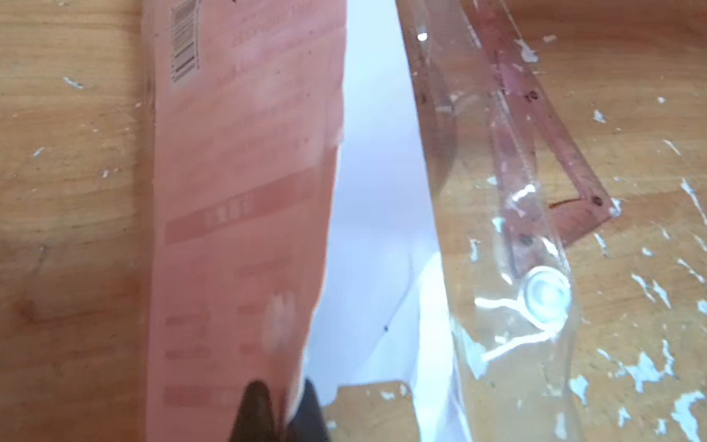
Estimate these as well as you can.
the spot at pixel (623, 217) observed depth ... 256 millimeters
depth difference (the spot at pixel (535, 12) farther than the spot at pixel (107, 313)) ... 126 millimeters
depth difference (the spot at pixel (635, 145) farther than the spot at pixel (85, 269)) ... 122 millimeters
